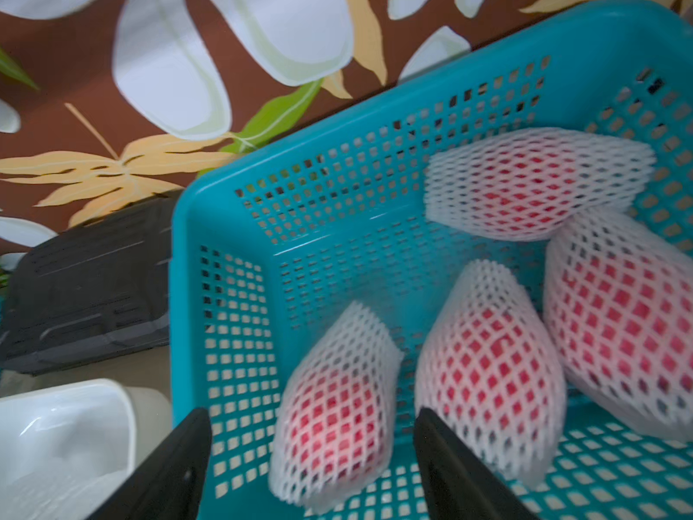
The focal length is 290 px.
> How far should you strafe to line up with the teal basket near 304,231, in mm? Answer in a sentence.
The left/right displacement of the teal basket near 304,231 relative to the tool tip is 8 millimeters left.
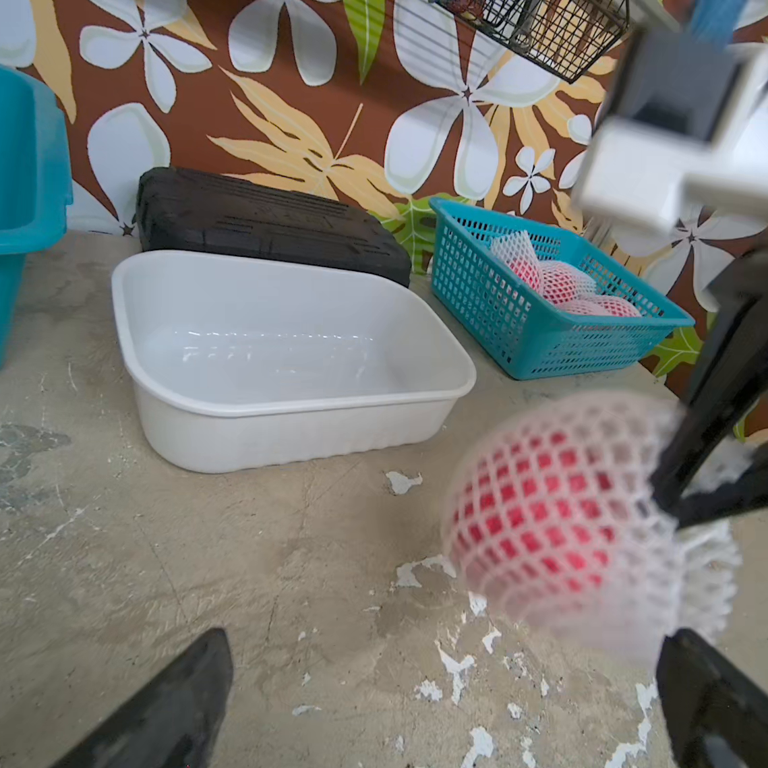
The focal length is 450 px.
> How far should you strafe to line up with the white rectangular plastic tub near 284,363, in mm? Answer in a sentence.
The left/right displacement of the white rectangular plastic tub relative to the tool tip is 139 millimeters left.
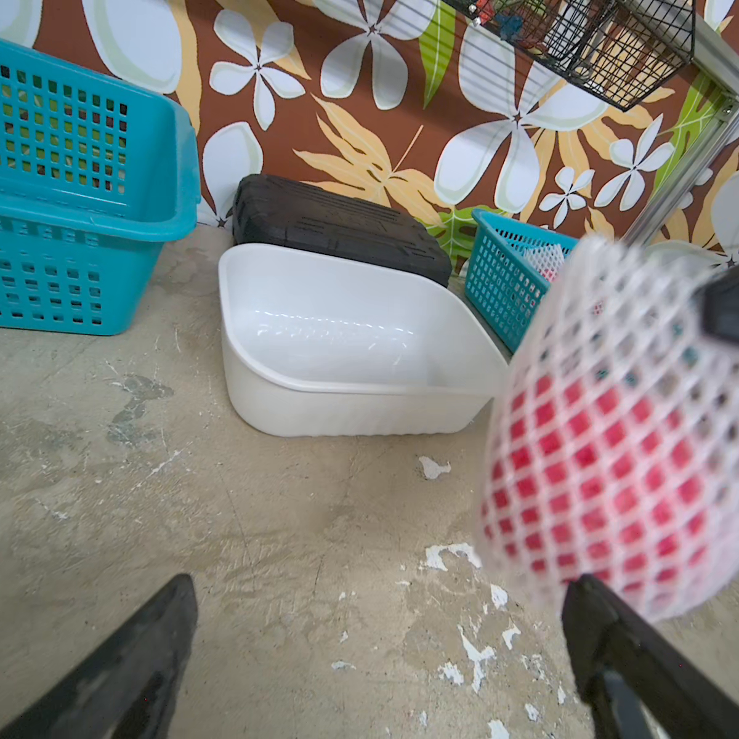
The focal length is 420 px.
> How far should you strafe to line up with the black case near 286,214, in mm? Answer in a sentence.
The left/right displacement of the black case near 286,214 relative to the tool tip is 97 millimeters left.
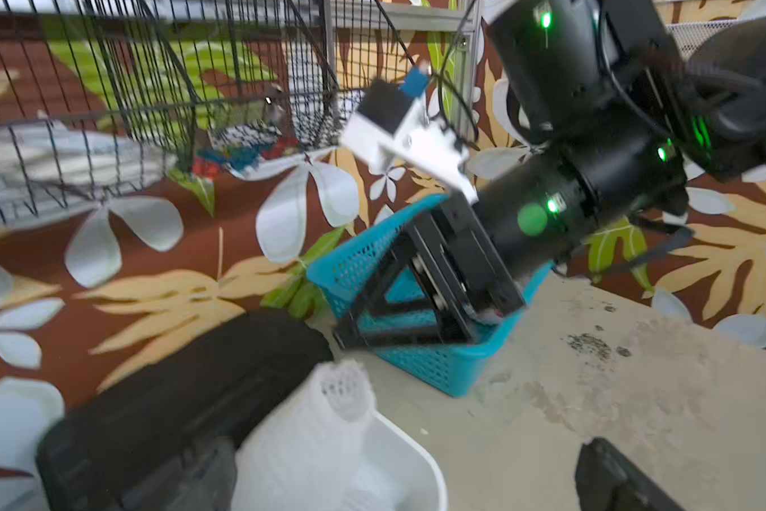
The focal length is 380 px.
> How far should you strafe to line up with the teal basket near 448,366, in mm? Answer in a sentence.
The left/right displacement of the teal basket near 448,366 relative to the tool tip is 42 millimeters right.
